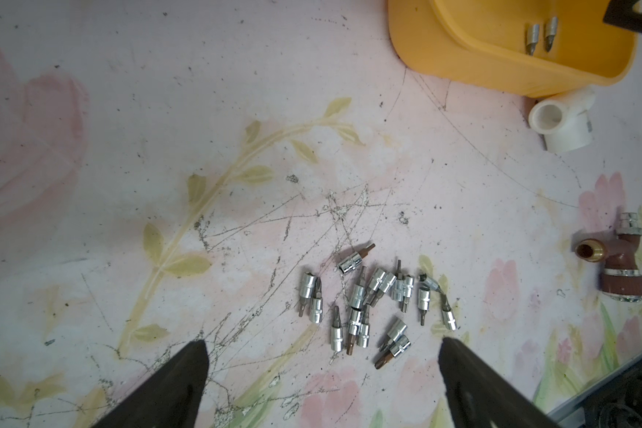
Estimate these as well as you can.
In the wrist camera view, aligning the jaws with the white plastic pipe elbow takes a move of 244 mm to the right and 56 mm up.
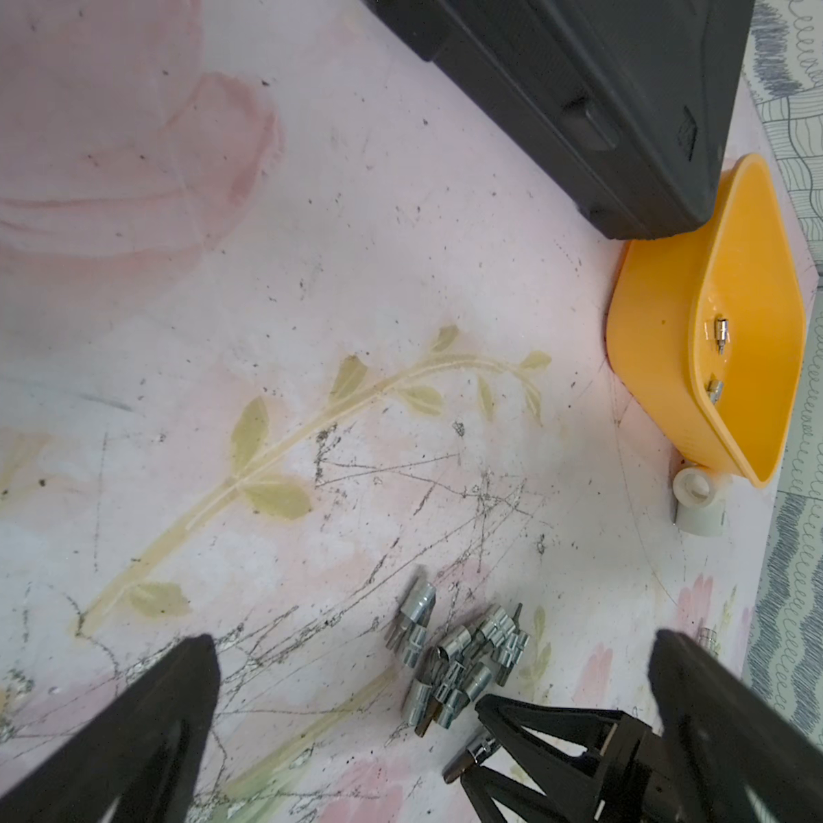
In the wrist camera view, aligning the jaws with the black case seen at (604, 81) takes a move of 69 mm to the right and 112 mm up.
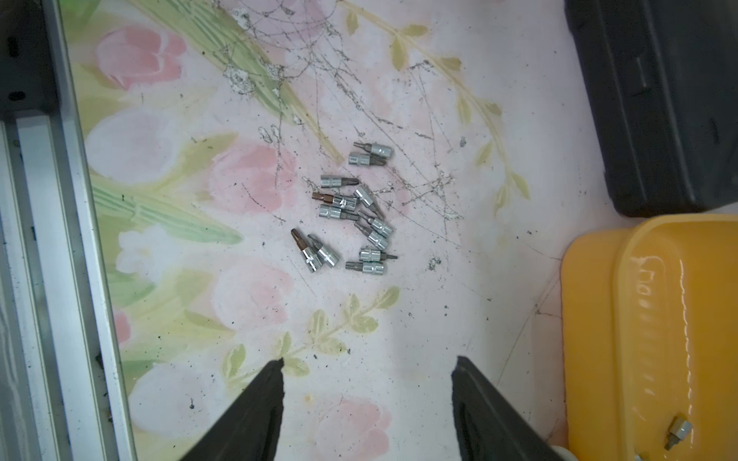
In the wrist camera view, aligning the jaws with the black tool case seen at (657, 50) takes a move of 228 mm to the right and 112 mm up.
